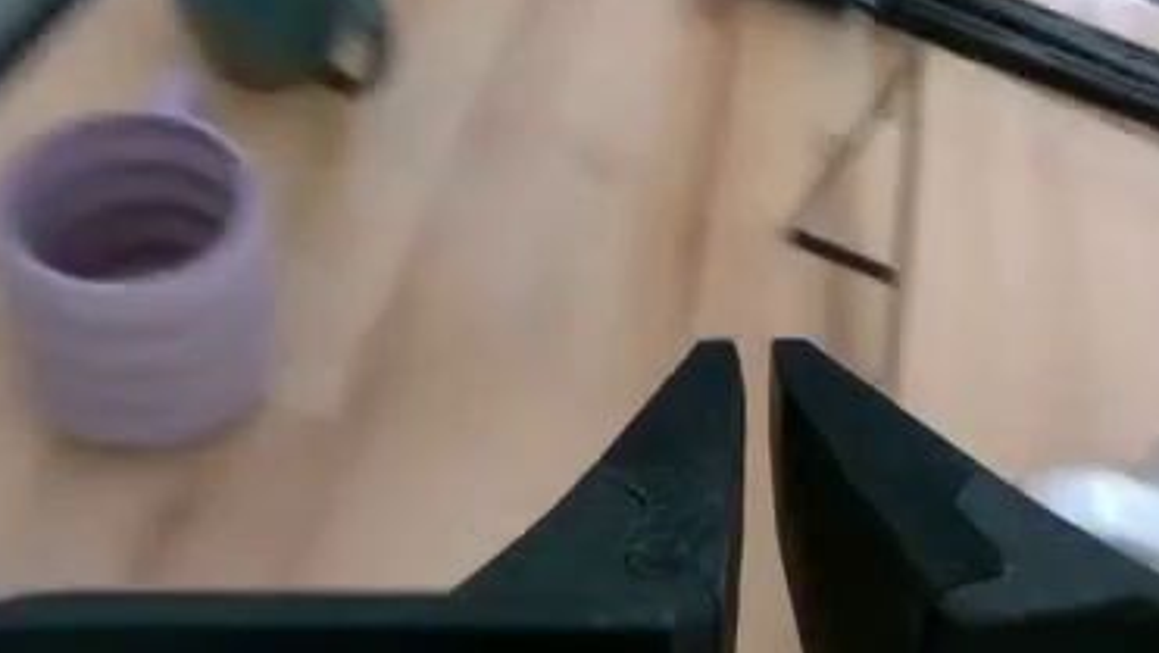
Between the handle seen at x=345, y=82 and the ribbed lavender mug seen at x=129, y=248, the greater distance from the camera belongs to the handle.
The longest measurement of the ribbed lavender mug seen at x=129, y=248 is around 121 mm.
